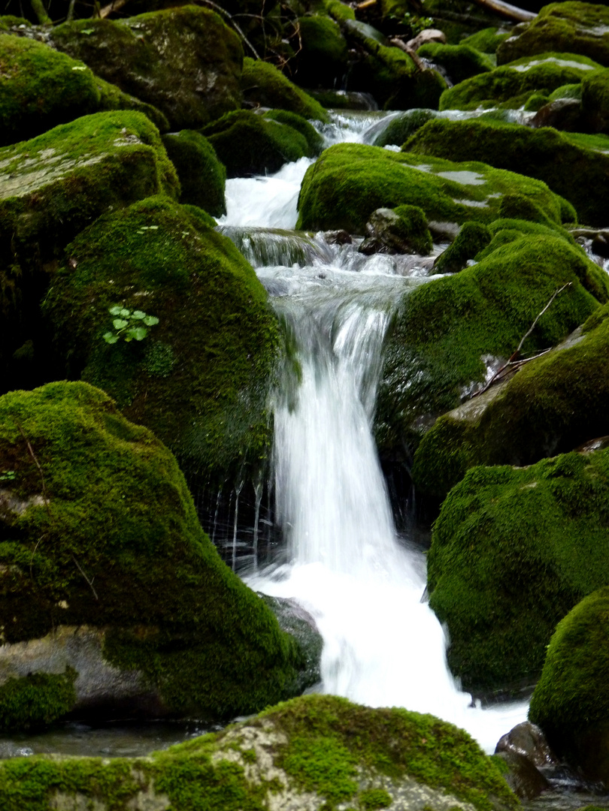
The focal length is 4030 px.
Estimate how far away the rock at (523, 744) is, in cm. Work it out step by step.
Endpoints: (498, 741), (556, 761)
Actual size ≈ 15.0 cm
Size in pixels = √((556 − 498)² + (761 − 741)²) = 61 px
Depth = focal length × actual size / size in pixels = 4030 × 15.0 / 61 = 991.0 cm
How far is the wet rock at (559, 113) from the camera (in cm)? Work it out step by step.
Endpoints: (530, 121), (581, 121)
Actual size ≈ 18.2 cm
Size in pixels = 581 − 530 = 51 px
Depth = focal length × actual size / size in pixels = 4030 × 18.2 / 51 = 1438.2 cm
